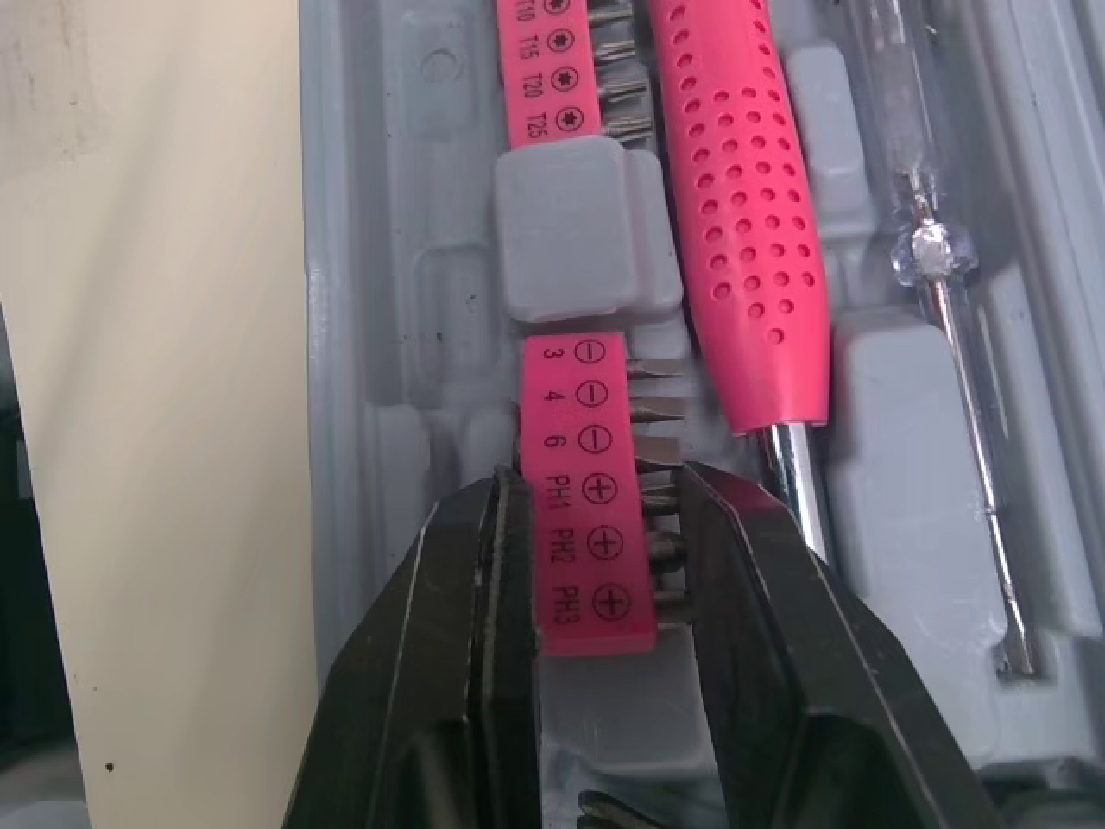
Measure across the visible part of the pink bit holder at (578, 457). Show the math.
Real span ≈ 4.7 cm
Edges: (565, 334), (601, 655)
Span in pixels = √((601 - 565)² + (655 - 334)²) = 323 px
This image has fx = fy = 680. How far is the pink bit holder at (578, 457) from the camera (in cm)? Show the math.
Depth = focal length · real span / span in pixels = 680 · 4.7 / 323 = 9.9 cm
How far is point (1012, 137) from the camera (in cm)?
10.2
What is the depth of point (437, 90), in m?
0.13
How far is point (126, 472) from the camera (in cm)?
12.2
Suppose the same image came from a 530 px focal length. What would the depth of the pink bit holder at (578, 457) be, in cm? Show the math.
Depth = focal length · real span / span in pixels = 530 · 4.7 / 323 = 7.7 cm
